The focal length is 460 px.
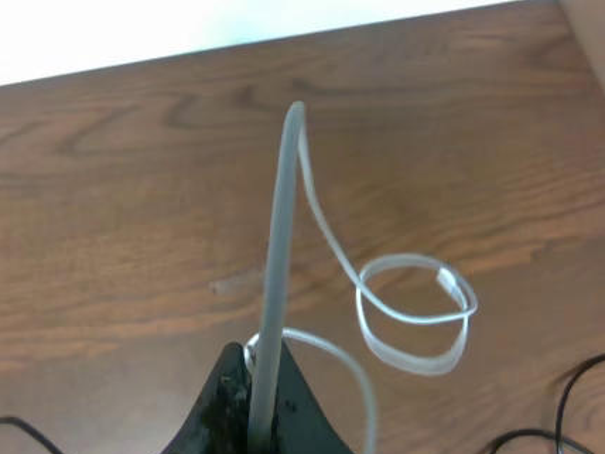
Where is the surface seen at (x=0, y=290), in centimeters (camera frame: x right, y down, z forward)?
(-33.4, 7.1, 47.0)

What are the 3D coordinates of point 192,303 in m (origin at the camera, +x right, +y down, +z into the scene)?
(-0.121, 0.084, 0.495)

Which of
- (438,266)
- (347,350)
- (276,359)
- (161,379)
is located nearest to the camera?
(276,359)

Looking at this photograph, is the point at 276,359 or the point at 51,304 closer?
the point at 276,359

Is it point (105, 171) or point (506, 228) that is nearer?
point (105, 171)

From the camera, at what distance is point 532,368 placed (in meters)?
0.524

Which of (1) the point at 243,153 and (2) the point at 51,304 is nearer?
(2) the point at 51,304

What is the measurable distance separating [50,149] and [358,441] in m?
0.480

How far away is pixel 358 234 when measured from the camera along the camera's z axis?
21.31 inches

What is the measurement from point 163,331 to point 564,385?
16.93 inches

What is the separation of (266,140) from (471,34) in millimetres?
319

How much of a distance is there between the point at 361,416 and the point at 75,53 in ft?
1.731

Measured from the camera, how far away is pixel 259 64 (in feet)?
1.931

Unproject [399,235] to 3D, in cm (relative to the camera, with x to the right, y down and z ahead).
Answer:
(10.9, 0.9, 54.7)

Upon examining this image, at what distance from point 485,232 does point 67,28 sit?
53.4 centimetres

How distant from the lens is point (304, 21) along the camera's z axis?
586 millimetres

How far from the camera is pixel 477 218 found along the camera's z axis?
0.566 metres

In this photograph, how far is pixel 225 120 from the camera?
56.0 centimetres

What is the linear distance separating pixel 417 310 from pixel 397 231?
0.299 feet

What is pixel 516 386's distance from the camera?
0.517m

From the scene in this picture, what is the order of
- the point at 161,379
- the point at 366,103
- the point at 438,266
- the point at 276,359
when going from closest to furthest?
1. the point at 276,359
2. the point at 161,379
3. the point at 438,266
4. the point at 366,103

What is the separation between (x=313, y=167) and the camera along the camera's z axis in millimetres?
558

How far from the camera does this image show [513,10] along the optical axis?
2.163 feet
